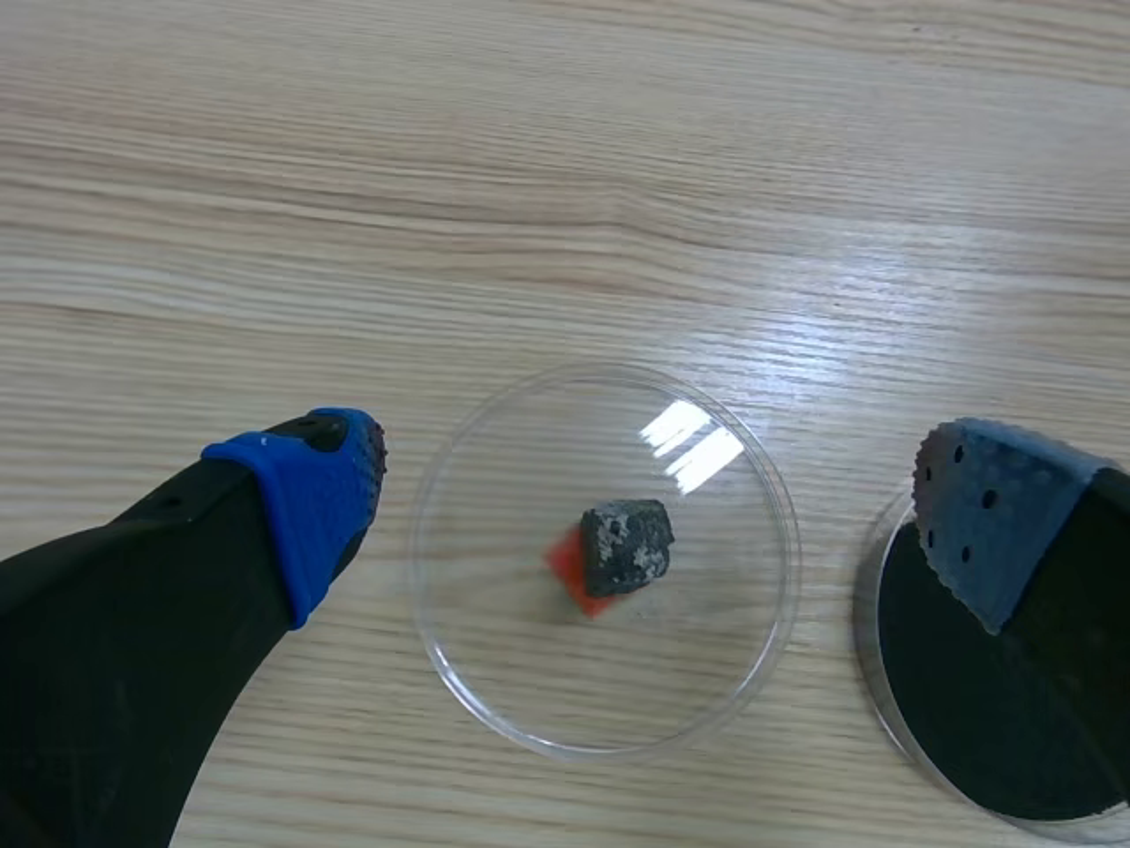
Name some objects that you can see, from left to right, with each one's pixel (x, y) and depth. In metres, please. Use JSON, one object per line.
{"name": "red square piece", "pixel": [565, 559], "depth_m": 0.171}
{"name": "dark gray rock", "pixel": [625, 545], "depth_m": 0.151}
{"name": "clear petri dish", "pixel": [671, 661], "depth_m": 0.167}
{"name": "petri dish with black contents", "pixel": [959, 700], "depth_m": 0.165}

